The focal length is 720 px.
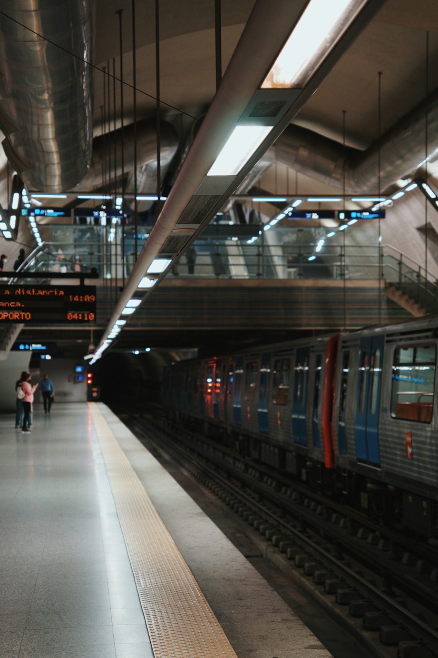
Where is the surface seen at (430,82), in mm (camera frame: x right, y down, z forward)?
(4711, -5489, 15975)

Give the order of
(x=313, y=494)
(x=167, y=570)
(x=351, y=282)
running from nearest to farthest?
(x=167, y=570)
(x=313, y=494)
(x=351, y=282)

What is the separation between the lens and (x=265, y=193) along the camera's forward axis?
103 ft

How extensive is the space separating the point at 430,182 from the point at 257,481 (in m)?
10.2

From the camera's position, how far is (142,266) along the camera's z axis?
733 cm

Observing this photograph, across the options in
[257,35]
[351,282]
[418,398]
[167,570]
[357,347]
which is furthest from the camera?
[351,282]

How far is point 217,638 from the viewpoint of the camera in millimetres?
4273

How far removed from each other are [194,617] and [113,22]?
823 cm

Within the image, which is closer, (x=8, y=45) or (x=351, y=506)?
(x=8, y=45)

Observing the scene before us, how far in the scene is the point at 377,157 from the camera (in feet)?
58.3

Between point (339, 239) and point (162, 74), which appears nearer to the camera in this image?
point (162, 74)

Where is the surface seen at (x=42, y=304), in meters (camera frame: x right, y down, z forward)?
(-2.81, -0.40, 11.39)

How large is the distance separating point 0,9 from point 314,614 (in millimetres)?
5829

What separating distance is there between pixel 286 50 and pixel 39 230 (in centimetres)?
2118

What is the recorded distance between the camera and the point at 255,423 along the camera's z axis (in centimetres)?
1576

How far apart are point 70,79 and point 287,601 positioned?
5.71 meters

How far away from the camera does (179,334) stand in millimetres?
23123

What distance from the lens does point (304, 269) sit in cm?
2075

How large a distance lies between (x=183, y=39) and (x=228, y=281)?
22.6 ft

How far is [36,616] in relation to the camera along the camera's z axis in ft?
15.7

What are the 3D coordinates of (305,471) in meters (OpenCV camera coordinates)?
(1.54, 2.55, 12.78)

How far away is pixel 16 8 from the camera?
18.1 ft
